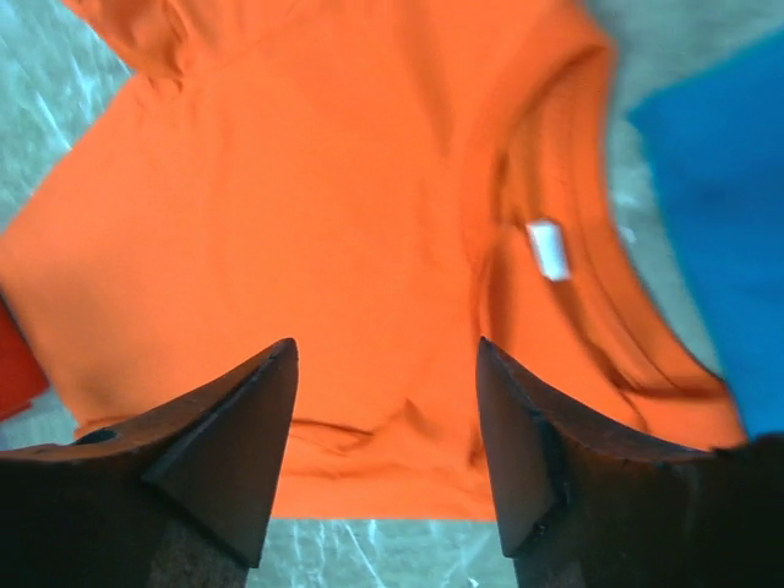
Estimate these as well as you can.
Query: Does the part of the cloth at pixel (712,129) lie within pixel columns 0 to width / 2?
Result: no
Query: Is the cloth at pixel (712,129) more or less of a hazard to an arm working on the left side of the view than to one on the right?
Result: less
